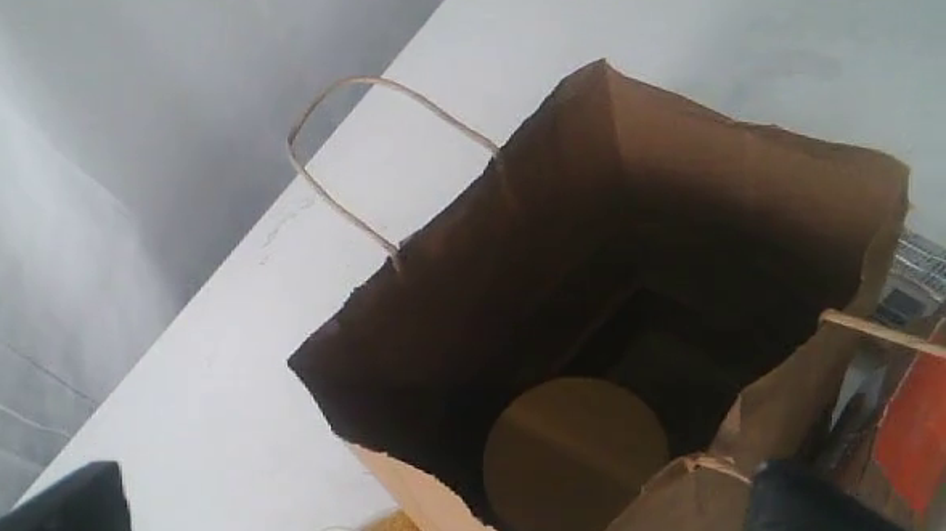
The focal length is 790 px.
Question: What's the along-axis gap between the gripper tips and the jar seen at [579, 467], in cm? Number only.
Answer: 23.7

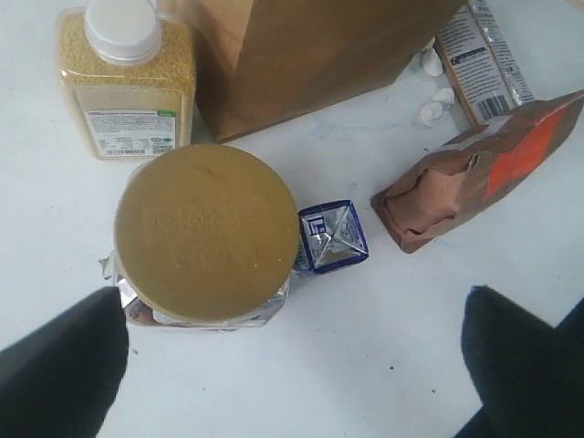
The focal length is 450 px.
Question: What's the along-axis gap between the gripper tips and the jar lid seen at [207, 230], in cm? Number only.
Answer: 10.2

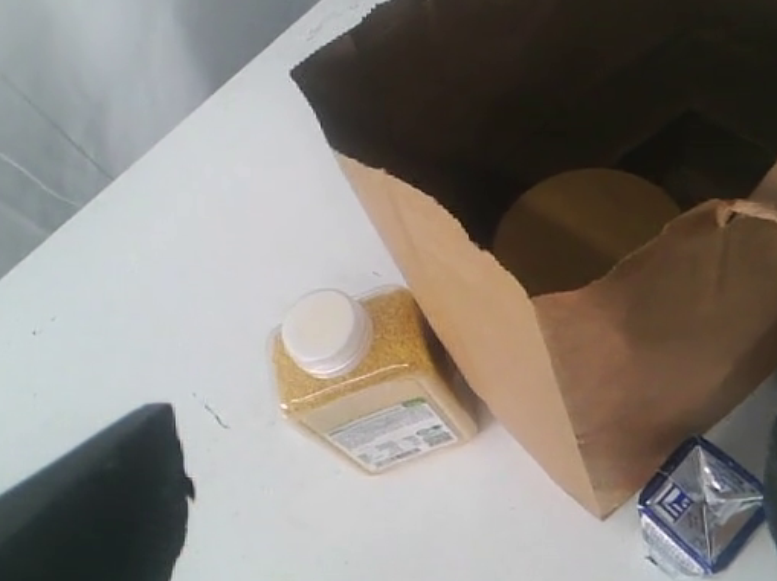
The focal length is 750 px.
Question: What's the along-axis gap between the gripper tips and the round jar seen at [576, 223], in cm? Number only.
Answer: 23.8

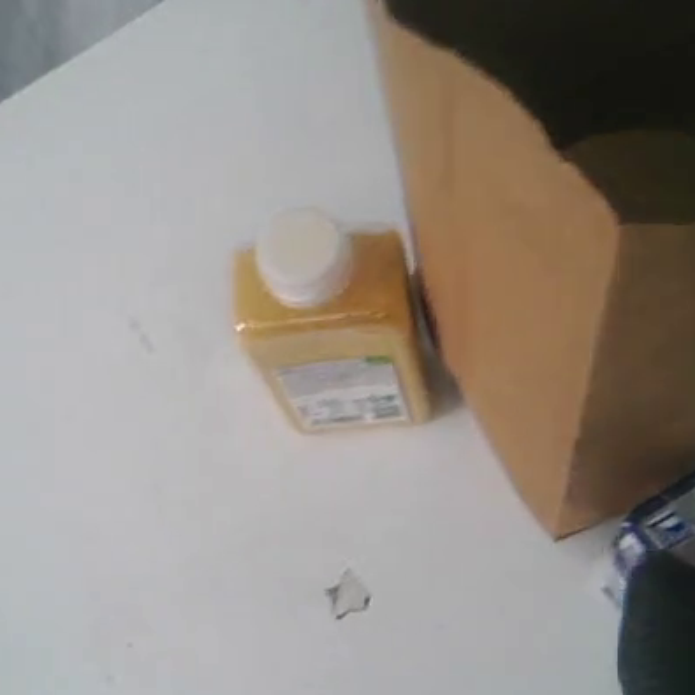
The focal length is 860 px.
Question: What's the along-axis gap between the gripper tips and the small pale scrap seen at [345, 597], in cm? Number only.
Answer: 28.2

